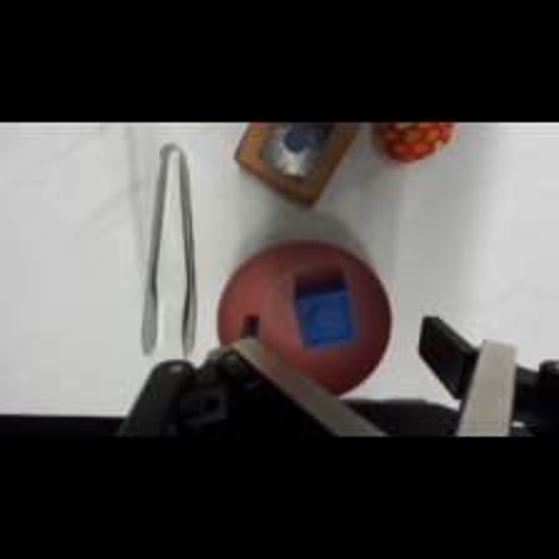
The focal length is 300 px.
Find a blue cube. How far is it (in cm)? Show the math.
Position in the image: (323, 310)
Edge pixels: (297, 319), (350, 308)
Apparent span = sqrt((350 - 297)^2 + (319 - 308)^2) = 54 px
Physical span ≈ 5.5 cm
Distance = focal length * physical span / apparent span = 300 * 5.5 / 54 = 30.6 cm
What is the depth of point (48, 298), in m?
0.36
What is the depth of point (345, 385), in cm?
32.7
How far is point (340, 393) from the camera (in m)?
0.33
